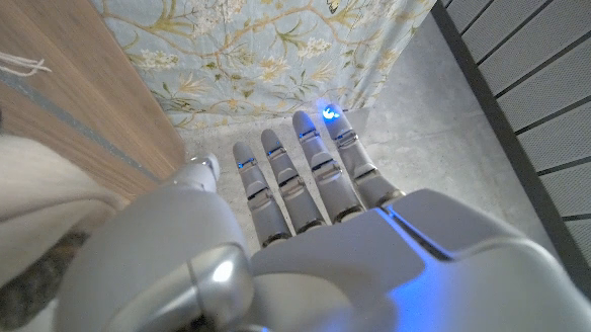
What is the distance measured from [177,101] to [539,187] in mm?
1634

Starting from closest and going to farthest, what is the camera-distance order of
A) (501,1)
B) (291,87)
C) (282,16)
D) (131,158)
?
(131,158) < (282,16) < (291,87) < (501,1)

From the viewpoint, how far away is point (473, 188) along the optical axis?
111.3 cm

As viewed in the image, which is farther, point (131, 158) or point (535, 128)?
point (535, 128)

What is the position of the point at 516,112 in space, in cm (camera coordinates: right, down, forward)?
(112.3, -24.7, 115.6)

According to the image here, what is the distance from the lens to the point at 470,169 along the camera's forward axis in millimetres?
1145

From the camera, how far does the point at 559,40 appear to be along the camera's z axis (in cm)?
99.9

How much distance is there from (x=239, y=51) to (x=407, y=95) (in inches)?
37.95

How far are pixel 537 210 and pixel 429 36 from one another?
1.04m

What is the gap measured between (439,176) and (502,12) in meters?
0.86

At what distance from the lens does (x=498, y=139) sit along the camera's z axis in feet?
4.05

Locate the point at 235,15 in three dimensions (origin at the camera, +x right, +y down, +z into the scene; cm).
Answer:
(-14.1, -32.1, 53.2)

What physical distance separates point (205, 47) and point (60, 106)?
0.36 meters

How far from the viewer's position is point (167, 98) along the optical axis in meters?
0.73

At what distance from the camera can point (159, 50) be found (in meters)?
0.56

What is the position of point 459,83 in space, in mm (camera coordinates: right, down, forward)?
(957, -440, 1326)

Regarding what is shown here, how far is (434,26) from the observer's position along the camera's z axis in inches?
56.87

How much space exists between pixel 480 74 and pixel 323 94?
3.373ft

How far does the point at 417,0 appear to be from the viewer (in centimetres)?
61.7

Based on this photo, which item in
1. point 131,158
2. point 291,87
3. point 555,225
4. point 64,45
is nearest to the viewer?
point 64,45

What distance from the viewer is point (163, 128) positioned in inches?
28.47

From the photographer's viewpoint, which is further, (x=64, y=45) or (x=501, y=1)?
(x=501, y=1)

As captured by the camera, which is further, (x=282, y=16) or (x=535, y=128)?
(x=535, y=128)
